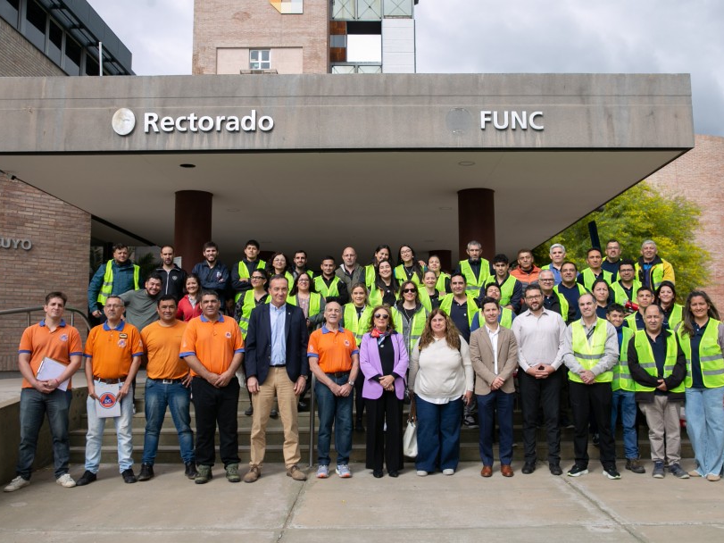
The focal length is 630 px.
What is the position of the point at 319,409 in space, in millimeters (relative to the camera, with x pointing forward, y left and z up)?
(6574, 445, -1430)

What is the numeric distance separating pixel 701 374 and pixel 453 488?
2785 mm

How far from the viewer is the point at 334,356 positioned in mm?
6498

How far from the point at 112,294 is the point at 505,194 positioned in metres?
7.38

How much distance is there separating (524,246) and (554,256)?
1236 cm

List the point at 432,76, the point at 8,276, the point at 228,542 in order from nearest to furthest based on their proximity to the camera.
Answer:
the point at 228,542 < the point at 432,76 < the point at 8,276

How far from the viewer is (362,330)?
7.09 meters

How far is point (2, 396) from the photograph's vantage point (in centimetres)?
756

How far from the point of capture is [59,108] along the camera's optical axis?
29.5 ft

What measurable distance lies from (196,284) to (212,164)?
2.77 meters

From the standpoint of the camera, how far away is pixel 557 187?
38.1 ft

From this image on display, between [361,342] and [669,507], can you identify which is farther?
[361,342]

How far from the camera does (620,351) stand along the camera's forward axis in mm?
6815

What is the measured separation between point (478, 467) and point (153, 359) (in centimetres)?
364

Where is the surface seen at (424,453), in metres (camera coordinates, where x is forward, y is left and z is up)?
(6.58, -0.65, -1.88)

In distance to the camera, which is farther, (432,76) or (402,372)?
(432,76)

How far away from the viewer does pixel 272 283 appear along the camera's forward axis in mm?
6566

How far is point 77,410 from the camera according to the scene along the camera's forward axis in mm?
7827

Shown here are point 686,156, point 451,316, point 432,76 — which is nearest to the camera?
point 451,316

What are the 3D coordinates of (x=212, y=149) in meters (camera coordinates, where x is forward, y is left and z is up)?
(9.05, 2.13, 1.74)

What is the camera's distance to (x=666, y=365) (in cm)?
656

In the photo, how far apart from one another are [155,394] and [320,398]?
1670 mm

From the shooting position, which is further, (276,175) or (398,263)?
(276,175)
